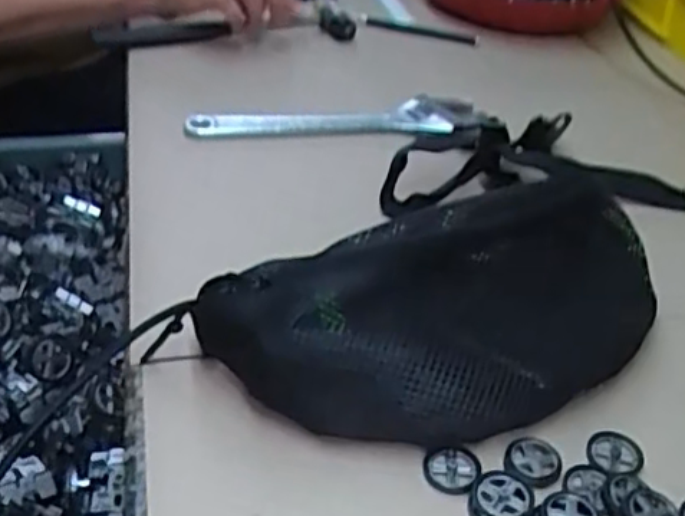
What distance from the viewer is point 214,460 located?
403 millimetres

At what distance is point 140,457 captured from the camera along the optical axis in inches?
15.65

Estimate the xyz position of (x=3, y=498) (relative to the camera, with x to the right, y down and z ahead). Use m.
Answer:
(-0.173, 0.123, 0.432)

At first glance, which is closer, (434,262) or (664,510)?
(664,510)

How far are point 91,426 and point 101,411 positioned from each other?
0.049 feet

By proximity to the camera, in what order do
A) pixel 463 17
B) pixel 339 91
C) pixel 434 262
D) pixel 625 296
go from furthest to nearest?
pixel 463 17 → pixel 339 91 → pixel 625 296 → pixel 434 262

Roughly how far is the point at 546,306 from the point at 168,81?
1.555ft

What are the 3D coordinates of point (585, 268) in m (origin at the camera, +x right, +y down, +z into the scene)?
(0.143, 0.006, 0.484)

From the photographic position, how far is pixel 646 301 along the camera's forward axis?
50.1cm

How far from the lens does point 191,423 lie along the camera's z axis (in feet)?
1.369

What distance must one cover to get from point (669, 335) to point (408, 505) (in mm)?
214

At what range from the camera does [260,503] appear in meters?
0.382

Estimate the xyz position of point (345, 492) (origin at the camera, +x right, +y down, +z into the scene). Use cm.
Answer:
(0.1, 10.9, 38.6)

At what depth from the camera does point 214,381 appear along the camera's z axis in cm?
43.8

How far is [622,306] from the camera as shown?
48.5 cm

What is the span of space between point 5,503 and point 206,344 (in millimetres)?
129

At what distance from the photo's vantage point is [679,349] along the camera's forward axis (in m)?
0.499

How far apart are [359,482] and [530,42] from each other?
63.1 cm

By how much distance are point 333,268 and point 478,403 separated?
9.8 centimetres

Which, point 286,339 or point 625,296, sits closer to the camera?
point 286,339

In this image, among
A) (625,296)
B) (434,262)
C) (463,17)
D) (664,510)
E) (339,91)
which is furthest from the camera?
(463,17)

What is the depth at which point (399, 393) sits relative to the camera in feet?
1.306

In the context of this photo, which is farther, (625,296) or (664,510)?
(625,296)
